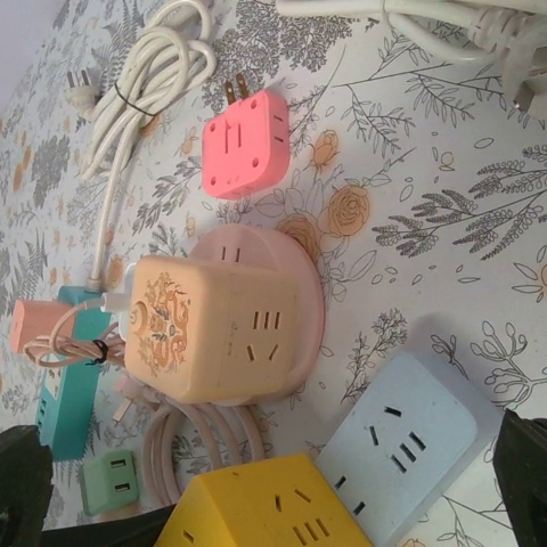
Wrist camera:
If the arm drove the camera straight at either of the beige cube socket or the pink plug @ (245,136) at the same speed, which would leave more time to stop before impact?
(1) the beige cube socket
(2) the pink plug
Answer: 2
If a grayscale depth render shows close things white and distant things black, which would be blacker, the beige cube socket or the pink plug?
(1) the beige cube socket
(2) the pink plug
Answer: 2
